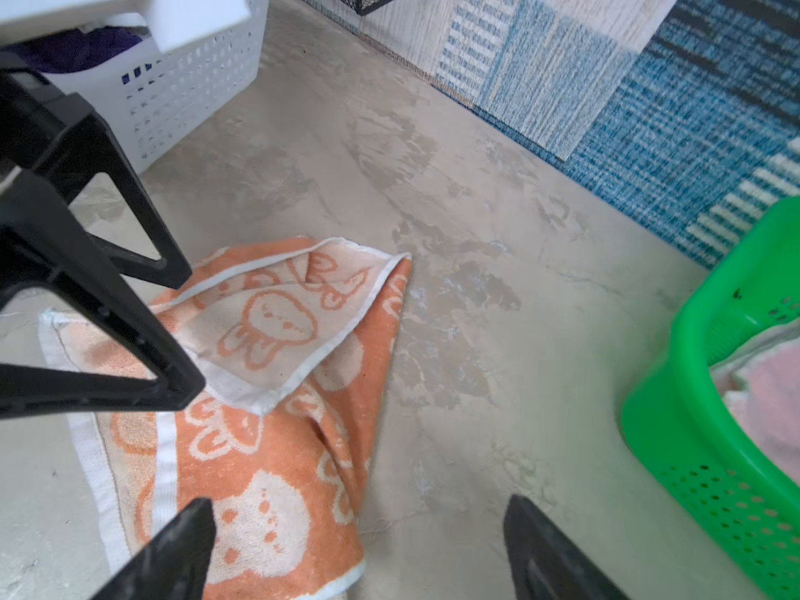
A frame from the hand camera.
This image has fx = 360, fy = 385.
Measured directly from the gripper's fingertips, is the green basket near [750, 524] more than 20 inches away? Return a boolean.

False

Move the white basket near [153, 94], not the camera: which way, horizontally, gets it centred in the image?

Right

If the gripper were moved 20 inches forward, would its fingertips pass beyond the white basket near [153, 94]? Return a boolean.

True

To land on the green basket near [750, 524], should the white basket near [153, 94] move up or down on screen?

Down

